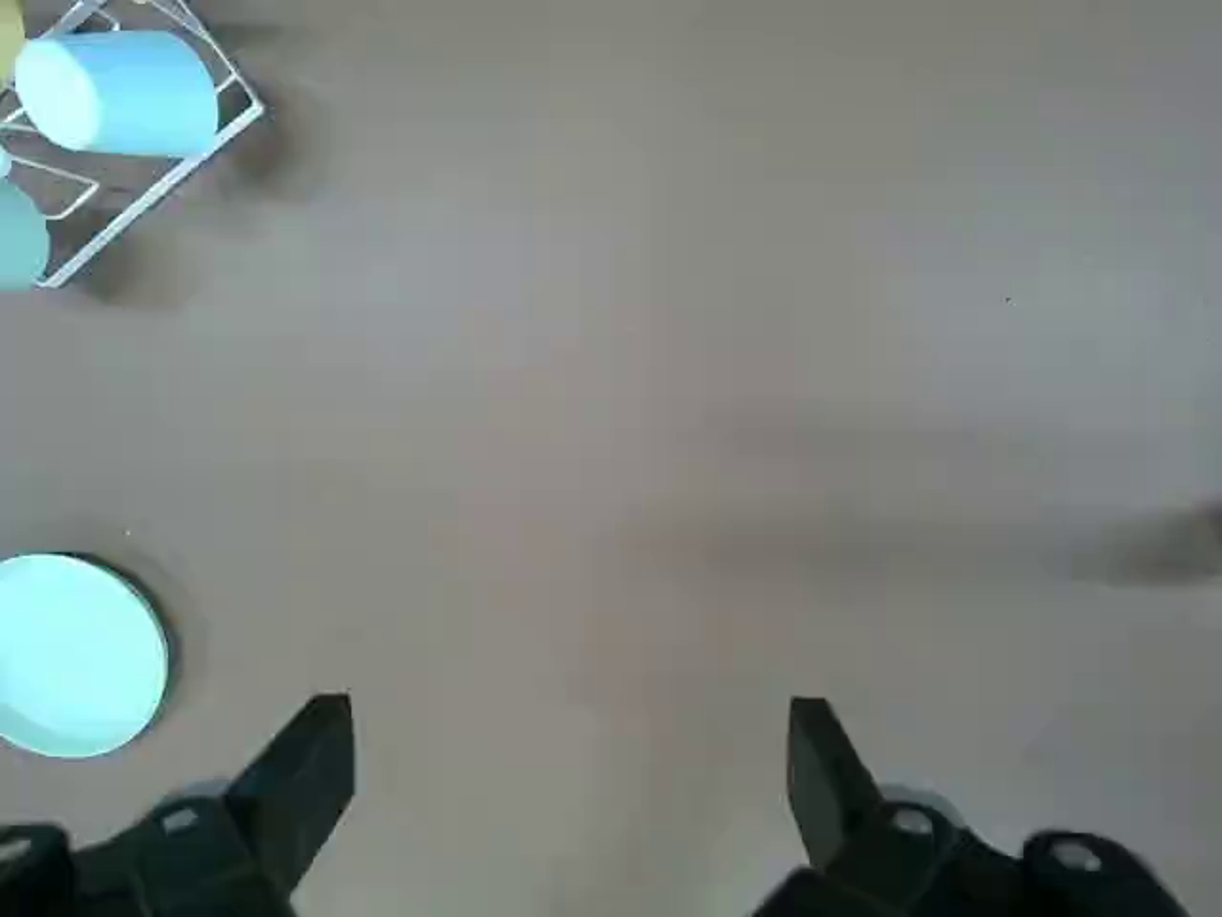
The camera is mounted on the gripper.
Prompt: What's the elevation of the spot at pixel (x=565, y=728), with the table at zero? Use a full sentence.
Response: Measured up from the table, the spot at pixel (x=565, y=728) is at 0.000 m.

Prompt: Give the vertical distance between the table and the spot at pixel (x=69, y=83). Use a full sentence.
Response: The spot at pixel (x=69, y=83) is 0.126 m above the table.

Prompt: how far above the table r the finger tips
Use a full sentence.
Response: To bring its tips level with the table, the hand must descend 0.464 m.

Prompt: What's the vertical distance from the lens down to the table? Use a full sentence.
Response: The camera is 0.609 m above the table.

